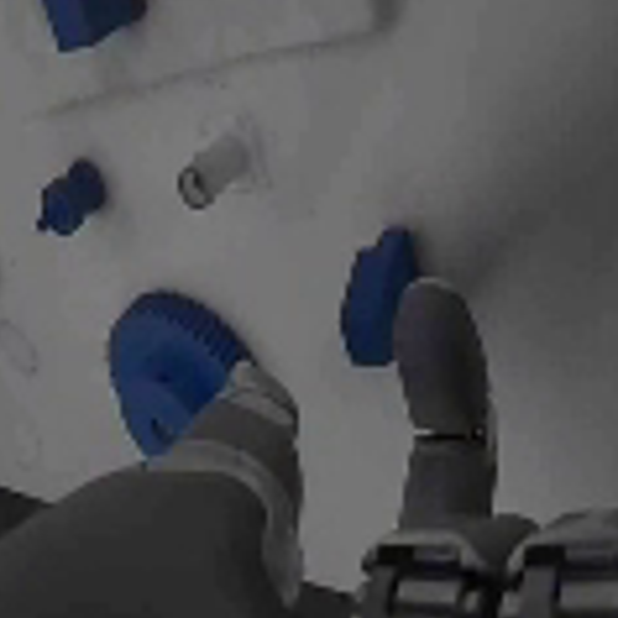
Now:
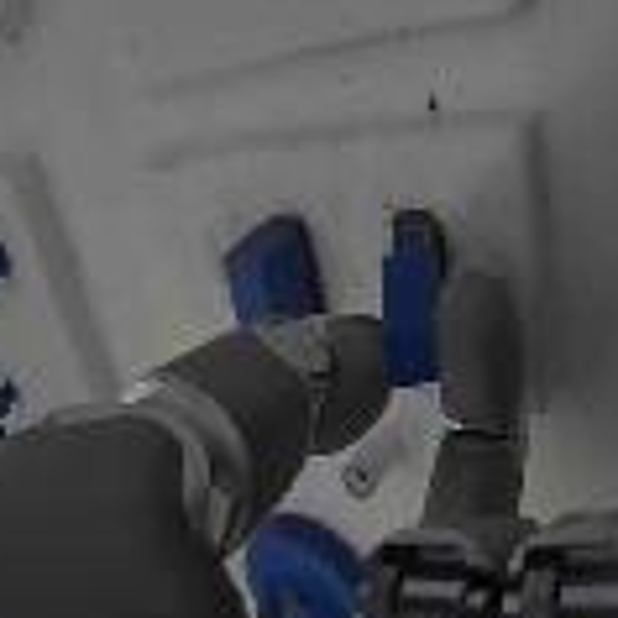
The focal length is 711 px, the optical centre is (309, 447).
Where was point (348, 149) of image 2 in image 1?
out of view
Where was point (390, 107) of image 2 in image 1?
out of view
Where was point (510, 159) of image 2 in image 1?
out of view
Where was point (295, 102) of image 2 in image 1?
out of view
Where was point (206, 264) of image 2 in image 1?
out of view
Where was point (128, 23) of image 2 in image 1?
out of view
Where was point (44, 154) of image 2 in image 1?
out of view
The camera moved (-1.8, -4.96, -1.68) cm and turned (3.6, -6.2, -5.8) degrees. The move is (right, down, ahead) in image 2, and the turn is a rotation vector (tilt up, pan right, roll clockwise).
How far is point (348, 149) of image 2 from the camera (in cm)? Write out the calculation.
In image 1: out of view, so can't triangulate
Depth by eye ≈ 14.4 cm
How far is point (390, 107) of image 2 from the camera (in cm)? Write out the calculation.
In image 1: out of view, so can't triangulate
Depth by eye ≈ 14.2 cm
